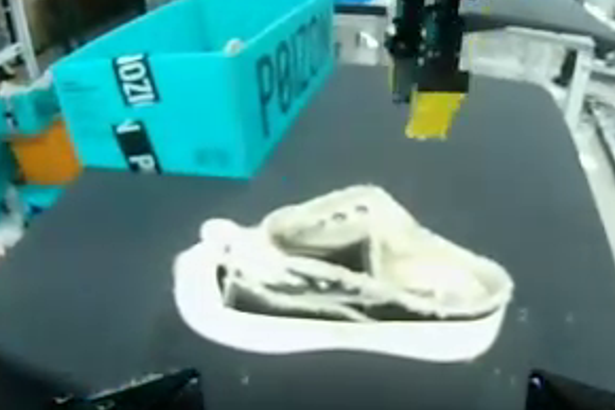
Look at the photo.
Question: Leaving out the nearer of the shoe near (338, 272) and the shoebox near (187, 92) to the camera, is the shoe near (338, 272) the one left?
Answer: no

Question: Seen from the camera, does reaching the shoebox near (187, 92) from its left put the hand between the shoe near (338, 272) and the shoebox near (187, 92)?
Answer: no

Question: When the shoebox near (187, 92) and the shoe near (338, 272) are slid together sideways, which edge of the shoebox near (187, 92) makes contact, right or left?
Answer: right

